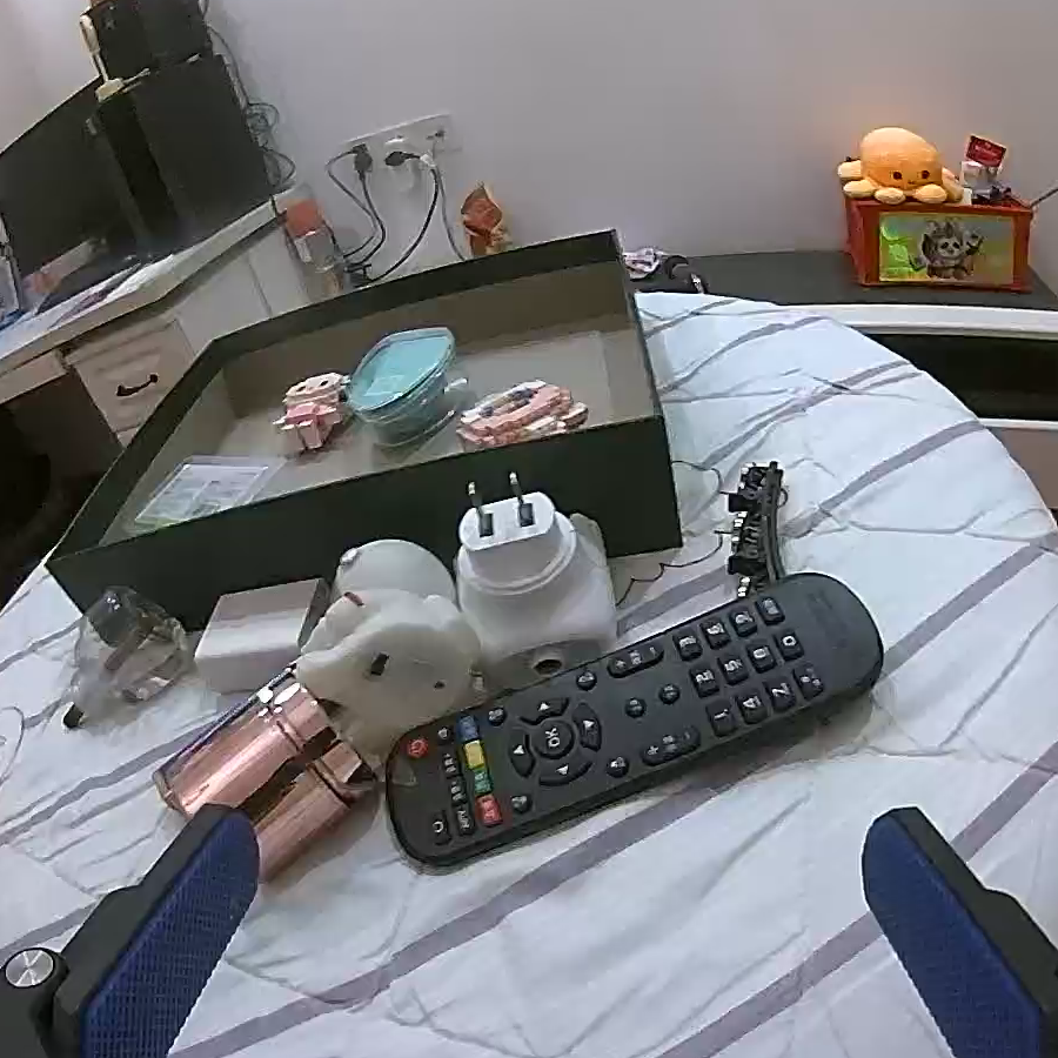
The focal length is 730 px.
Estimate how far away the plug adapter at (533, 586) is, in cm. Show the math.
Actual span: about 5.5 cm
Edges: (508, 497), (558, 669)
Apparent span = sqrt((558 - 508)^2 + (669 - 497)^2) = 179 px
Depth = focal length * actual span / apparent span = 730 * 5.5 / 179 = 22.4 cm
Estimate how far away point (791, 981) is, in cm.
15.0
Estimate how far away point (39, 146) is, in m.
1.107
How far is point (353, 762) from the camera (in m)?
0.205
